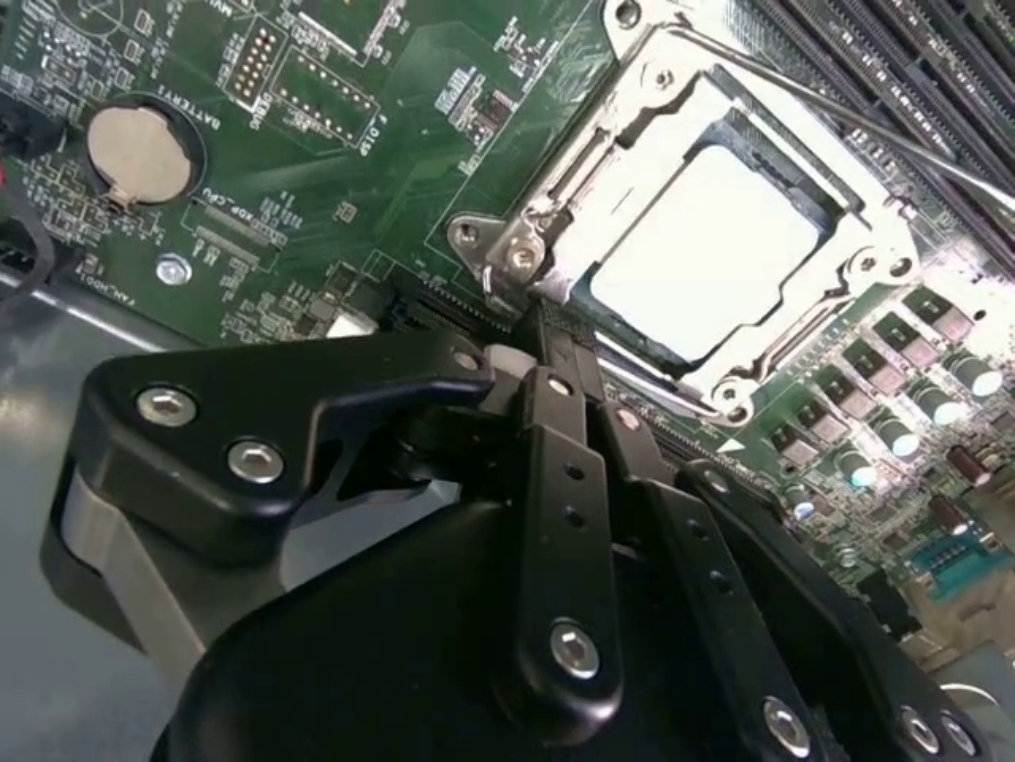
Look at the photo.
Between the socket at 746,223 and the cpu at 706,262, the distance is 12 millimeters.
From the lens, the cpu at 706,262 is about 147 millimeters away.
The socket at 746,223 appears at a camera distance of 142 millimeters.
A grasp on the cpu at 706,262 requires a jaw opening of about 44 millimeters.
